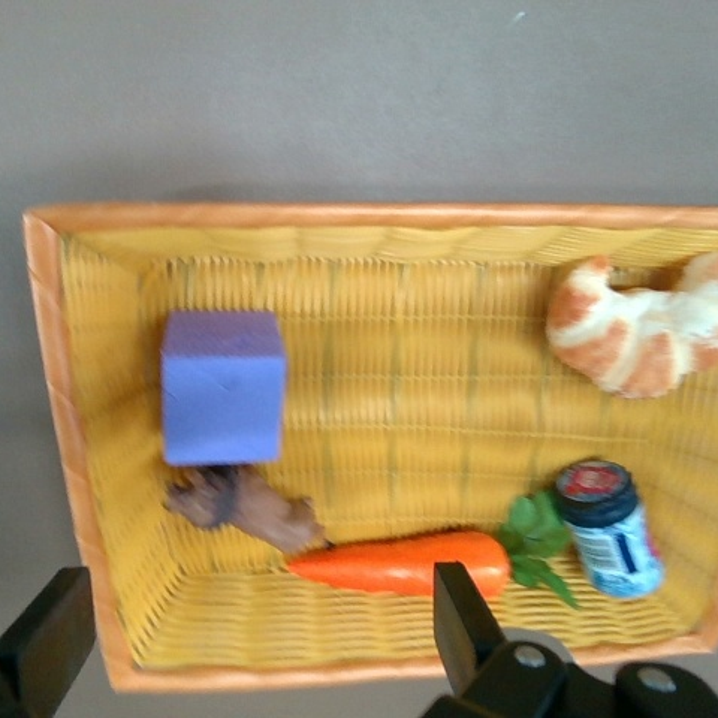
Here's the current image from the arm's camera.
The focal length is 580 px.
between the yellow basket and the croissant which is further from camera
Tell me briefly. It's the yellow basket.
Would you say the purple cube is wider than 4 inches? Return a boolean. false
